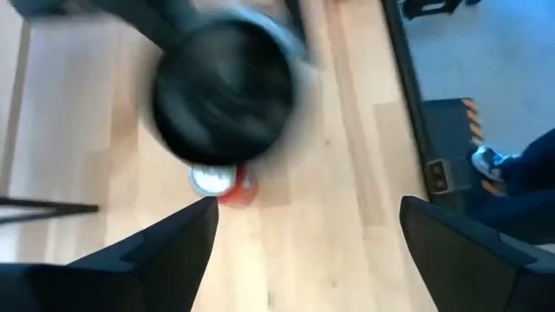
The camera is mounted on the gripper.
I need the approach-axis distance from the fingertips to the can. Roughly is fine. 173 millimetres.
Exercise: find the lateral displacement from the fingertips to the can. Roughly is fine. Left 70 millimetres.
